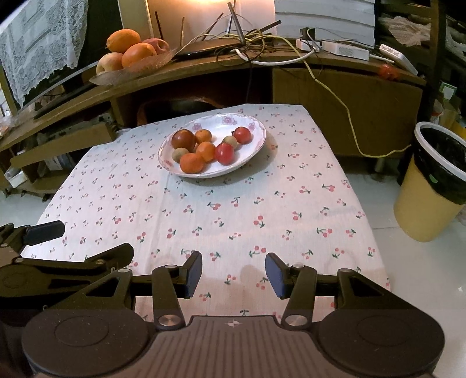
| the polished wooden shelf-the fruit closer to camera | The fruit |
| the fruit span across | 3.2 cm |
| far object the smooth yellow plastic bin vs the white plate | The smooth yellow plastic bin |
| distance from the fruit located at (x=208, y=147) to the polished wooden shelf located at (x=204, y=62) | 22.7 cm |
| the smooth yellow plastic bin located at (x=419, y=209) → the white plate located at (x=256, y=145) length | 47.2 cm |
